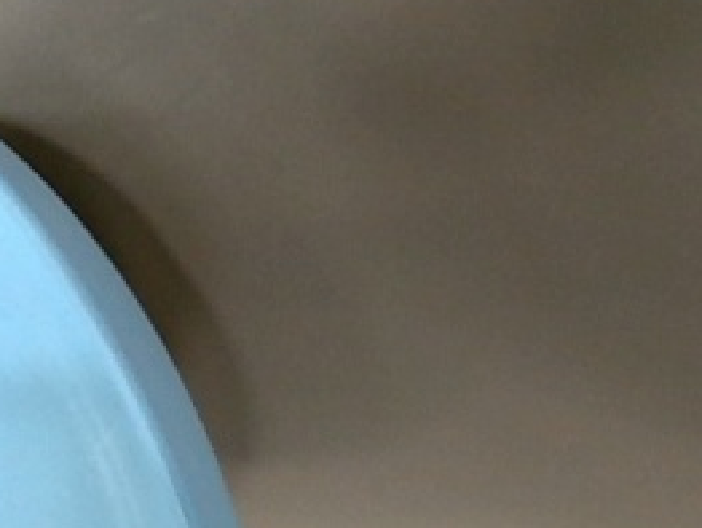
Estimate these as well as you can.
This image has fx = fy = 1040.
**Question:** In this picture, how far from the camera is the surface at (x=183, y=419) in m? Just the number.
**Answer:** 0.146

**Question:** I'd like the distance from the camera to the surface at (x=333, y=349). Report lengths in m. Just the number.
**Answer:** 0.393

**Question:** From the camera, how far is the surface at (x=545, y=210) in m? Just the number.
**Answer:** 0.335

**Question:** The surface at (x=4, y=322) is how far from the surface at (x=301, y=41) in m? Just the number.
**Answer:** 0.183

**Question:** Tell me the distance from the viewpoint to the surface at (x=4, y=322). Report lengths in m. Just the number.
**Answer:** 0.184

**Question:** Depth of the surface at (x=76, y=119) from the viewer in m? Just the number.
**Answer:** 0.386

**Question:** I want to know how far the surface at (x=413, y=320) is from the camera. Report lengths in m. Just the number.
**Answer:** 0.374

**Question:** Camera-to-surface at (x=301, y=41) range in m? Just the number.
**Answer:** 0.340

